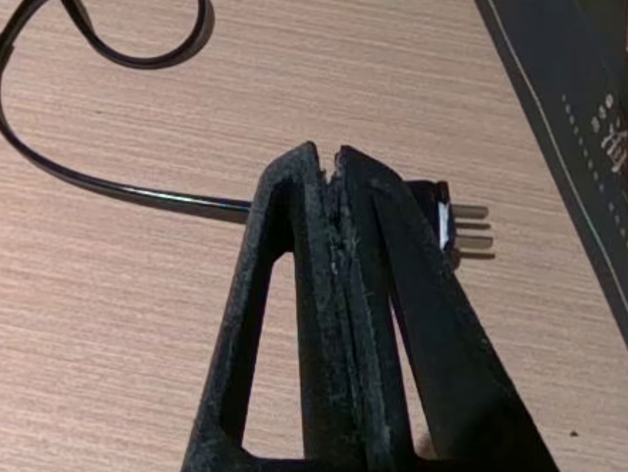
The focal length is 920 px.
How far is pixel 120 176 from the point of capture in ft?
1.065

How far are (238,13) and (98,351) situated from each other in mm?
163

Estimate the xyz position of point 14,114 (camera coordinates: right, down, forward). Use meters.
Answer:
(-0.112, -0.045, 0.334)

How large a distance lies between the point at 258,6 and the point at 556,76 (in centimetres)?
12.7

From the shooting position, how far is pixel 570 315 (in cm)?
31.7

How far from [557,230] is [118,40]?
184 mm

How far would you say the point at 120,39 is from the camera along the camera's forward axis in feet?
1.191

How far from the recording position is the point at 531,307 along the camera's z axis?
0.317 meters

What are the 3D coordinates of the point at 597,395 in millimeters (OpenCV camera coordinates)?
(90, 51, 301)

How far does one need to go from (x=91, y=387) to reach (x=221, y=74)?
0.458 feet

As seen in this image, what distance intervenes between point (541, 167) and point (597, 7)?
0.069 m

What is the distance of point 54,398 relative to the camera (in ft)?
0.899

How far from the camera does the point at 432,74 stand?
0.373 metres

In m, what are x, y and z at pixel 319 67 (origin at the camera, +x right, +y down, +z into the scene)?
(0.002, -0.067, 0.367)

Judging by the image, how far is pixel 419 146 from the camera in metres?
0.350

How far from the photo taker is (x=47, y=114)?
13.24 inches

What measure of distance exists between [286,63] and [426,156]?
6.8 centimetres

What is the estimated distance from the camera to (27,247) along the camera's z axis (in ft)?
0.994
